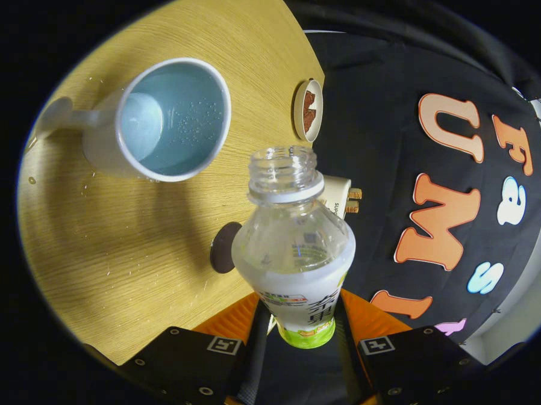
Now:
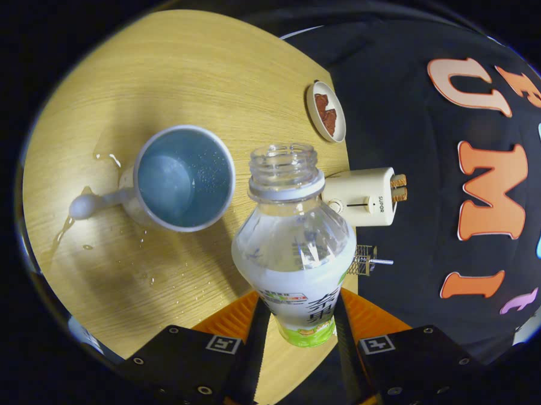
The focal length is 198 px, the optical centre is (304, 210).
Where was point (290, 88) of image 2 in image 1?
[287, 77]
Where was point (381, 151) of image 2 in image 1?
[344, 162]
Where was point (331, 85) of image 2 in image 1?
[321, 87]
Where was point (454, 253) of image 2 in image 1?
[387, 273]
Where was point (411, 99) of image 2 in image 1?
[392, 123]
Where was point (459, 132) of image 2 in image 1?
[423, 164]
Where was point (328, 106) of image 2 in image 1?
[312, 105]
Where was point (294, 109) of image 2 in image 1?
[283, 98]
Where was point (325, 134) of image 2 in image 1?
[299, 130]
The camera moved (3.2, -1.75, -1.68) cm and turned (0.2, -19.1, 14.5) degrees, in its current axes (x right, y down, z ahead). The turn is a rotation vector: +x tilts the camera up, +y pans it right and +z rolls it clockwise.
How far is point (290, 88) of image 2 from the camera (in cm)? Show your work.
Match in image 1: (287, 77)
Lens distortion: too large to triangulate
Depth ~ 41.6 cm
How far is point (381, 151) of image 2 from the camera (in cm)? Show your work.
Match in image 1: (344, 162)
Lens distortion: too large to triangulate
Depth ~ 60.3 cm
